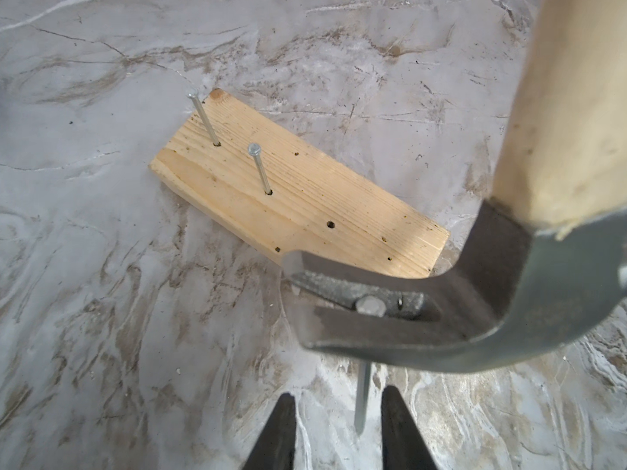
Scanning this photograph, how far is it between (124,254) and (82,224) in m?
0.042

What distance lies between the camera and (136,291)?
0.222 meters

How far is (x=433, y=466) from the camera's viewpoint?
0.205 ft

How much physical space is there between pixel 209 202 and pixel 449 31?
0.925 ft

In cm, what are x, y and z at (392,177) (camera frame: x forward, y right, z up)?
(24.5, 6.8, 4.5)

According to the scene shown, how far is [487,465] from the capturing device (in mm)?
183

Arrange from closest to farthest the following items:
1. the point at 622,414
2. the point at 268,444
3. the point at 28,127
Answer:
the point at 268,444
the point at 622,414
the point at 28,127

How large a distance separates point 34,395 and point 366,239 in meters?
0.243

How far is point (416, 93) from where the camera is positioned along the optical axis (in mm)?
269

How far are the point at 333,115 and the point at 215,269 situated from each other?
0.160 metres

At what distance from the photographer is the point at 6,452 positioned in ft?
0.638

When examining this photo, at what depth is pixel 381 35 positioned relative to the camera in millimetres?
289

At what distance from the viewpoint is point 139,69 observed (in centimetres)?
28.0

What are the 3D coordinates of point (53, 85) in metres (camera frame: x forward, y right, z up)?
(0.276, -0.231, 0.125)

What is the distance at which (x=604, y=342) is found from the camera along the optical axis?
0.203 m

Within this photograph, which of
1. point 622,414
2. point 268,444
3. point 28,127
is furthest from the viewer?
point 28,127

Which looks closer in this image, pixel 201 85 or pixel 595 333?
pixel 595 333

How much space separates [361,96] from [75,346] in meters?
0.292

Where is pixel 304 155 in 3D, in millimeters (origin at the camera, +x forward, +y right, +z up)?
(208, -6, 52)

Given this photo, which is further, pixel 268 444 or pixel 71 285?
pixel 71 285

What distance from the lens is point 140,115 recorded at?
0.872ft

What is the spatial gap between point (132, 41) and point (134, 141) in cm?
10.3

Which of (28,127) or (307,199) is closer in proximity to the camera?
(307,199)
